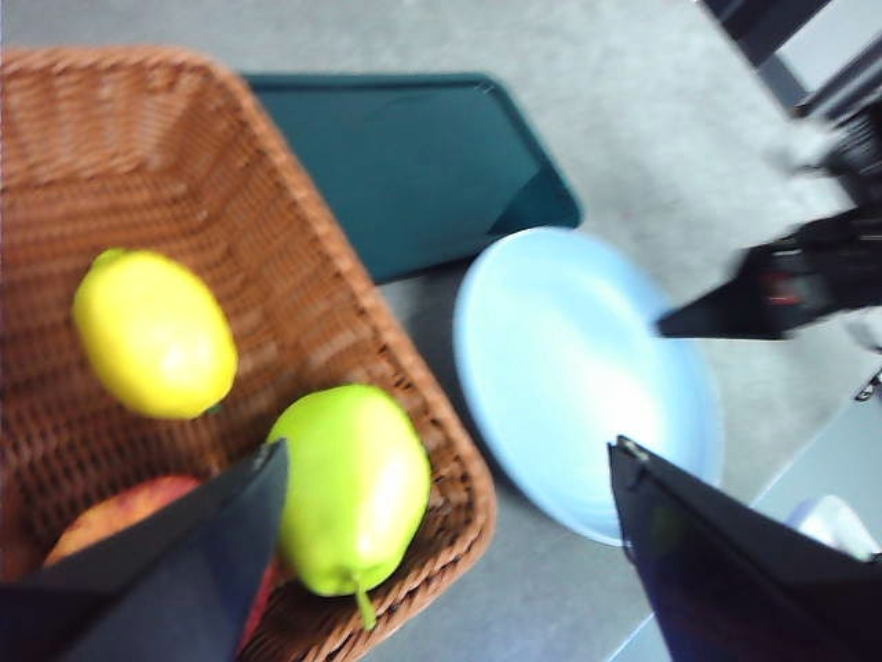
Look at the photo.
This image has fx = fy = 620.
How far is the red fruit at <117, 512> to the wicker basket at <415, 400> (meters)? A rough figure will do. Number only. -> 0.13
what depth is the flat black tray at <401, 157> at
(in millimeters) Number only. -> 453
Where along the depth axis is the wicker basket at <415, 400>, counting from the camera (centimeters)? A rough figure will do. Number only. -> 30
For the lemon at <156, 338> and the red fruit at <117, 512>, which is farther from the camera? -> lemon
